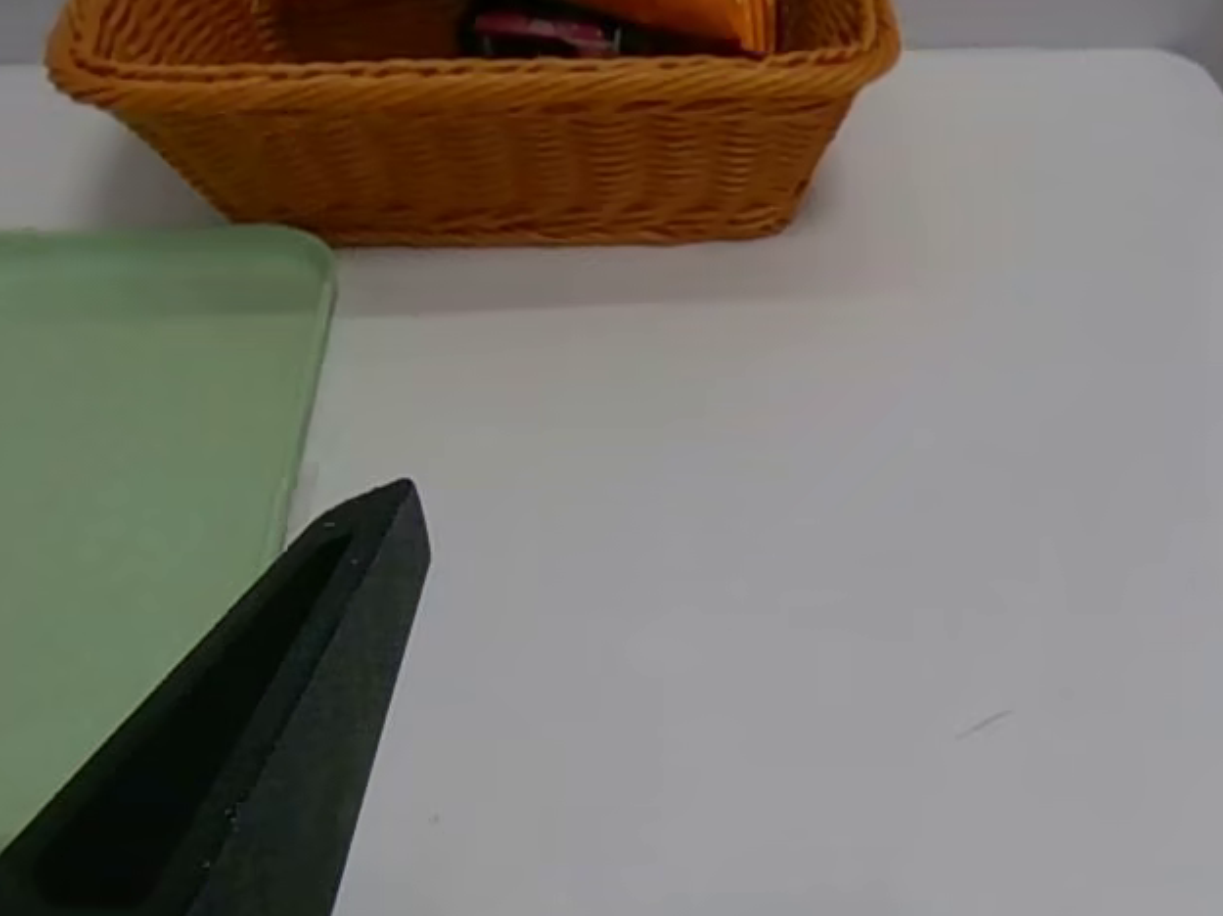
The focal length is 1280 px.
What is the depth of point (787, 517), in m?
0.413
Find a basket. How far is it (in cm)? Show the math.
Position in the image: (366, 139)
Edges: (47, 55), (895, 61)
Apparent size = √((895 − 47)² + (61 − 55)²) = 848 px
Physical size ≈ 28.7 cm
Distance from the camera = focal length × physical size / apparent size = 1280 × 28.7 / 848 = 43.3 cm
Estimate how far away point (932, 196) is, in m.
0.562
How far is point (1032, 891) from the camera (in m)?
0.323
